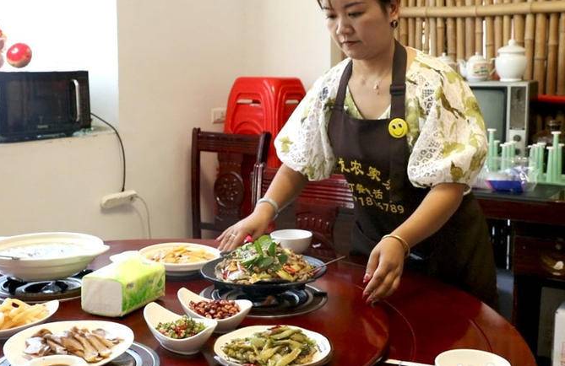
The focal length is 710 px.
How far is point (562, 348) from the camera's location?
2.72 metres

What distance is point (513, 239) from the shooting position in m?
2.83

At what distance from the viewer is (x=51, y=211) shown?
3.03 metres

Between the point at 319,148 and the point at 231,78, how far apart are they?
2.10 metres

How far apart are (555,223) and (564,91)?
0.87 meters

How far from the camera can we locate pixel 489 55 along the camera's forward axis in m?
3.42

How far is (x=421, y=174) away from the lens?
1705 mm

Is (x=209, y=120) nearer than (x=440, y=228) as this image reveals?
No

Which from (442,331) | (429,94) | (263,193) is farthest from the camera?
(263,193)

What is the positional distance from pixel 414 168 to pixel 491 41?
1929mm

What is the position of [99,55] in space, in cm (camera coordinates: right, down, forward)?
(-86, -60, 331)

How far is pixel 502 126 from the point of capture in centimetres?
313

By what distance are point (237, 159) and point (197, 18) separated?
81 centimetres

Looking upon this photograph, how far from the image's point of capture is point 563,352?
2.72 meters

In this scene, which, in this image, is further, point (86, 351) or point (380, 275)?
point (380, 275)

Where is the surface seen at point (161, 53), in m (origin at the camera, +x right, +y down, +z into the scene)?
(-0.60, -0.65, 3.52)

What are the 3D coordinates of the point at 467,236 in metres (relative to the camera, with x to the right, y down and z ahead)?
(0.50, 0.14, 1.92)

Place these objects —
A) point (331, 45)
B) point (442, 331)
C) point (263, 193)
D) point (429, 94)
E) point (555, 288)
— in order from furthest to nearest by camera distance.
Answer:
point (331, 45) → point (555, 288) → point (263, 193) → point (429, 94) → point (442, 331)

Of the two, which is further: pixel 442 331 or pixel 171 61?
pixel 171 61

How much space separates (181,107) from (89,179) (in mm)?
696

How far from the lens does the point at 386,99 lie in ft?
6.02

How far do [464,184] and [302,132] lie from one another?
1.65ft

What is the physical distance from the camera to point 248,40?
4076mm
